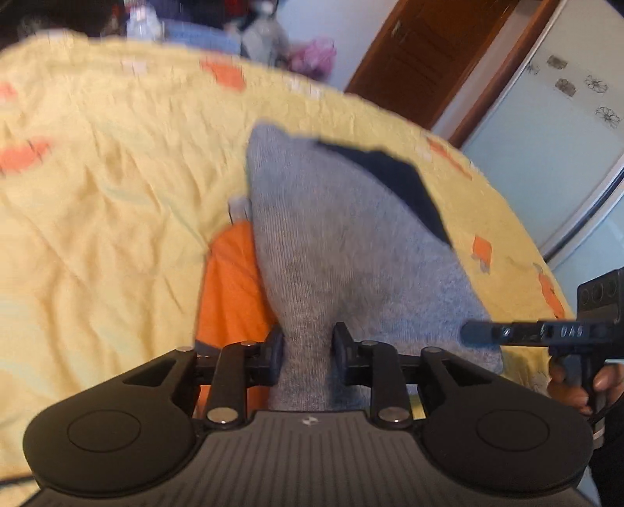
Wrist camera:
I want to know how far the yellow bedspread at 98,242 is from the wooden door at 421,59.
261.0 cm
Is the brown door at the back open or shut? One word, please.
Shut
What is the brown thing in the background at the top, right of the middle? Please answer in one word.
Door
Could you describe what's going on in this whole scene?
A black gripper is in front of a bed with a yellow patterned cover, where grey, dark and orange cloth items lie in a pile. On the right, a hand holds another black device. Behind the bed are a brown door, a pale glossy panel with small decorations, and some clutter.
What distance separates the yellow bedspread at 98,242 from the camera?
14.8 cm
